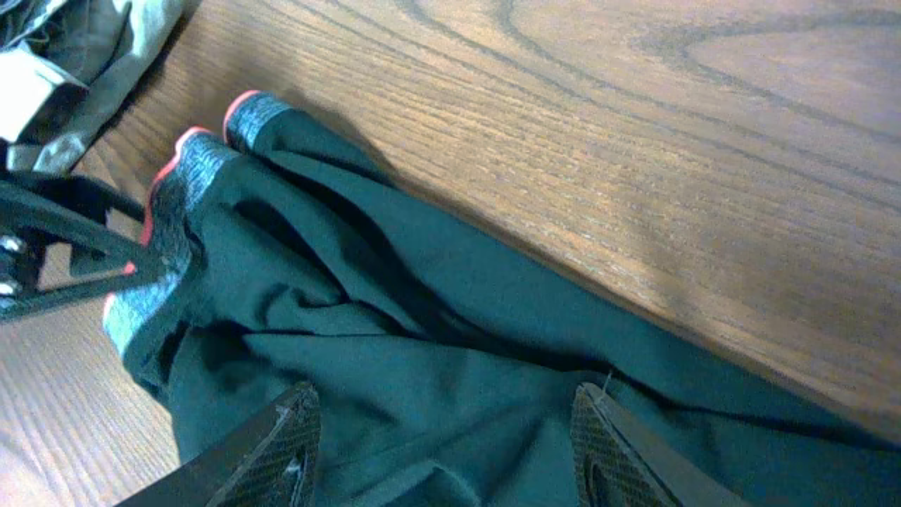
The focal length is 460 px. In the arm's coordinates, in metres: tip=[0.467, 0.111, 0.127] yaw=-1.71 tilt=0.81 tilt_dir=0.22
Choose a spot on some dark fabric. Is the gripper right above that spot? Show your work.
Dark fabric: at (348, 293)
Where the gripper would land: (541, 411)
Offset right in the image ≈ -0.097 m
Offset up in the image ≈ 0.058 m
Image right, in the arm's axes = (cos(yaw), sin(yaw)) = (cos(-1.71), sin(-1.71)) = (-0.139, -0.990)
Image up, in the arm's axes = (-sin(yaw), cos(yaw)) = (0.990, -0.139)
Move = offset right * image right + offset up * image up = -0.097 * (-0.139, -0.990) + 0.058 * (0.990, -0.139) = (0.071, 0.088) m
New position = tip + move = (0.467, 0.111) + (0.071, 0.088) = (0.538, 0.199) m
Length of the move = sqrt(0.071^2 + 0.088^2) = 0.113 m
Lined up (within 0.02 m)? 0.113 >= 0.02, so no
